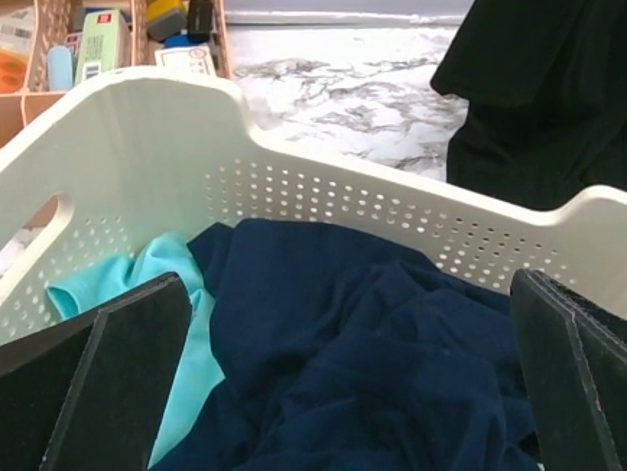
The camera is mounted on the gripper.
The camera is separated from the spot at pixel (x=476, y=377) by 25.3 centimetres.
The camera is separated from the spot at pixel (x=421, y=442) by 25.4 centimetres.
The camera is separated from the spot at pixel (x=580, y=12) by 44.0 centimetres.
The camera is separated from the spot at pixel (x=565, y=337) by 10.4 centimetres.
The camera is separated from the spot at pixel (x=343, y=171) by 34.2 centimetres.
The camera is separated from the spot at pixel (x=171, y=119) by 34.1 centimetres.
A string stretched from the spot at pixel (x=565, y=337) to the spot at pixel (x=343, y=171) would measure 24.7 centimetres.
